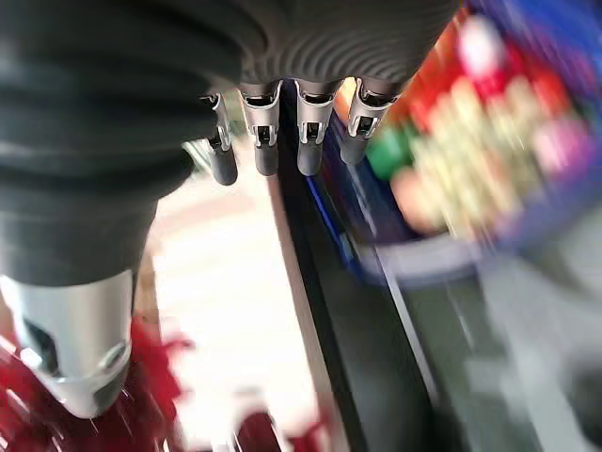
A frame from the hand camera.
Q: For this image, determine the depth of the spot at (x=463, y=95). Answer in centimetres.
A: 36.0 centimetres.
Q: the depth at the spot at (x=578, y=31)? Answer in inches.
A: 8.3 inches.
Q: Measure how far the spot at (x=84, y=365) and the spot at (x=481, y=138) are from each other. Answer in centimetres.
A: 42.4 centimetres.
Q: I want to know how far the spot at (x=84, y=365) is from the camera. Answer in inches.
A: 2.7 inches.
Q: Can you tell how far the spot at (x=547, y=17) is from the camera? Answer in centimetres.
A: 23.2 centimetres.
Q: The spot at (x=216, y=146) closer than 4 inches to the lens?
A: No.
